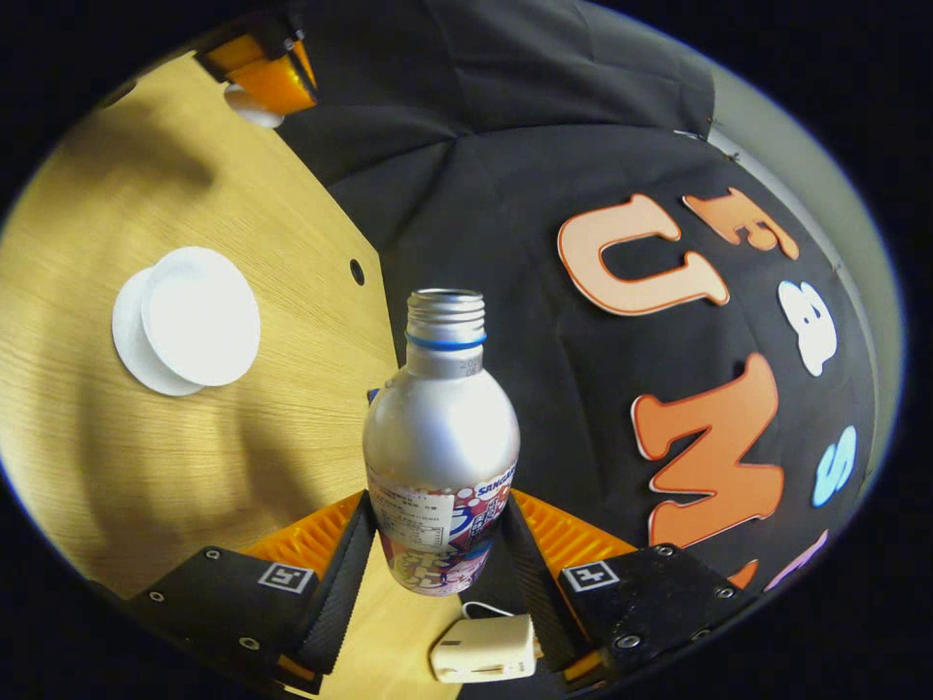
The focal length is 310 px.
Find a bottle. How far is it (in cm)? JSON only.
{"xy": [443, 424], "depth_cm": 9.0}
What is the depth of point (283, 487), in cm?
21.8
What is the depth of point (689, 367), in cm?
37.1
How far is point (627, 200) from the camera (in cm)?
49.5
